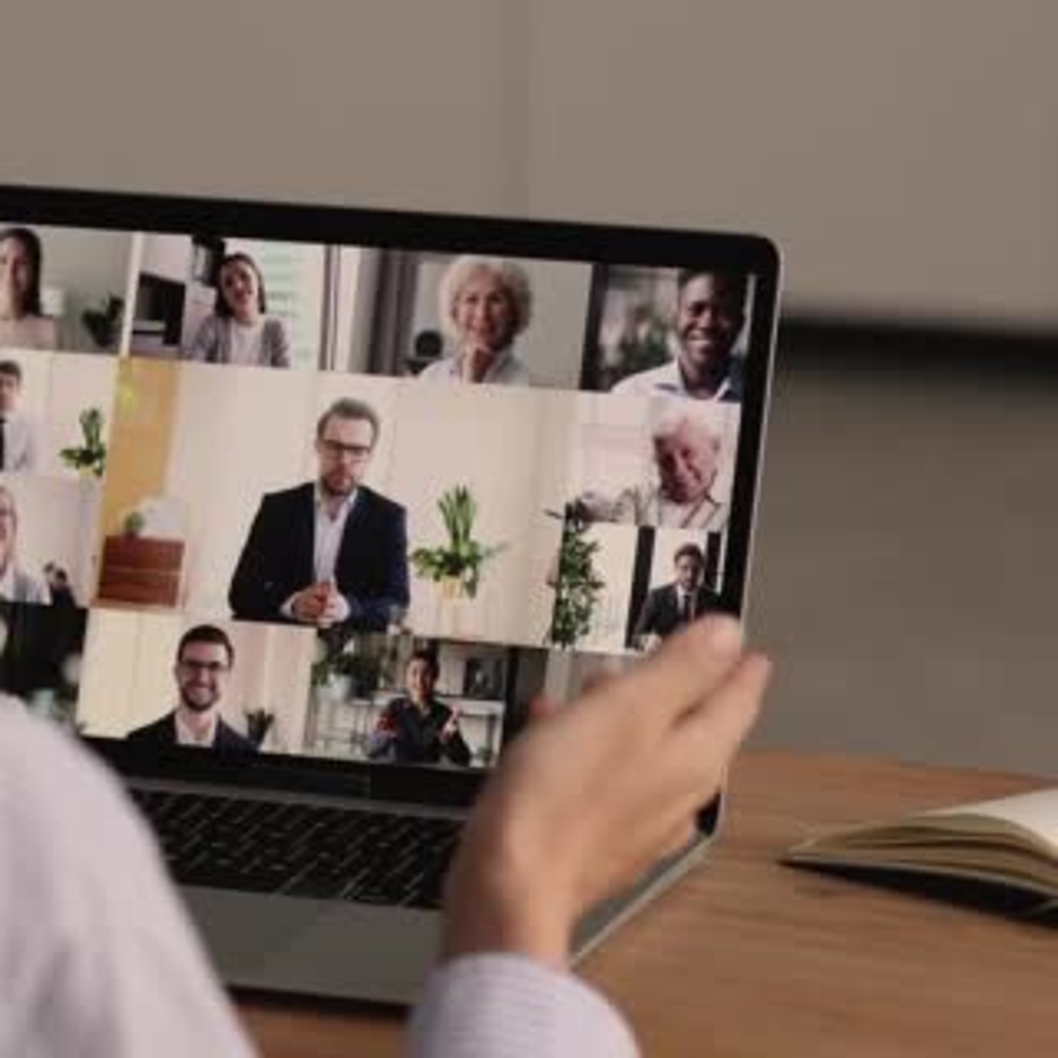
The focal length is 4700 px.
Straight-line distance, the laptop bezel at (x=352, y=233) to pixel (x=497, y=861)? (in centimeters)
It comes to 49.6 centimeters.
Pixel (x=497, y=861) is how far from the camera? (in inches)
52.3 inches, roughly.
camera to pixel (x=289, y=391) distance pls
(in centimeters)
Maybe 175.1 centimeters.
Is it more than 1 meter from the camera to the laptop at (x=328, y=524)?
Yes
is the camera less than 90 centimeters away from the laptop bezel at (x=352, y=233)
No
